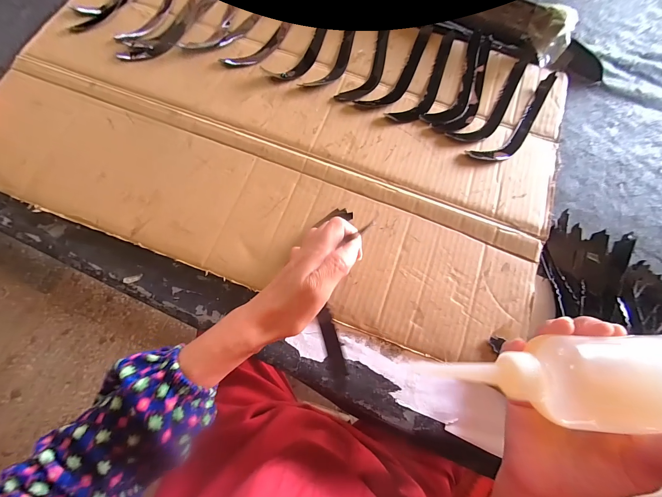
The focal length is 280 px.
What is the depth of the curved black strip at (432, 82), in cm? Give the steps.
Edges: (454, 34), (391, 120)
Real size: about 16.5 cm
Apparent size = sqrt((454 - 391)^2 + (120 - 34)^2) = 107 px
Distance from the camera = focal length * real size / apparent size = 280 * 16.5 / 107 = 43.2 cm
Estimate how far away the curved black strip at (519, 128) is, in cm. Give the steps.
Edges: (468, 156), (557, 72)
Real size: about 17.6 cm
Apparent size = sqrt((557 - 468)^2 + (156 - 72)^2) = 122 px
Distance from the camera = focal length * real size / apparent size = 280 * 17.6 / 122 = 40.4 cm
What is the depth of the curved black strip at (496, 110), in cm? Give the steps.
Edges: (528, 63), (455, 141)
Real size: about 15.9 cm
Apparent size = sqrt((528 - 455)^2 + (141 - 63)^2) = 107 px
Distance from the camera = focal length * real size / apparent size = 280 * 15.9 / 107 = 41.6 cm
